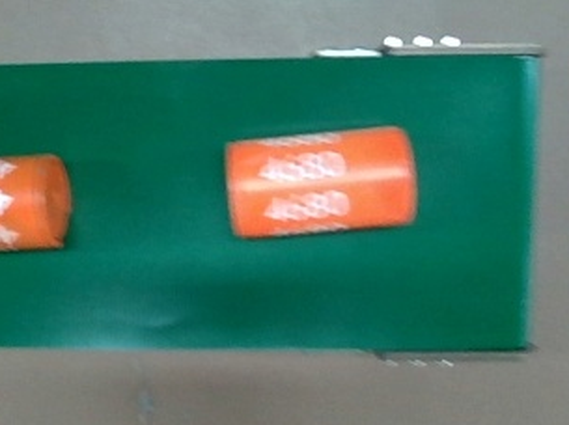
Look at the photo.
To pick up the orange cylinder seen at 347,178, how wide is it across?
Around 4.5cm.
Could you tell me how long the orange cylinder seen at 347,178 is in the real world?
Around 8.6cm.
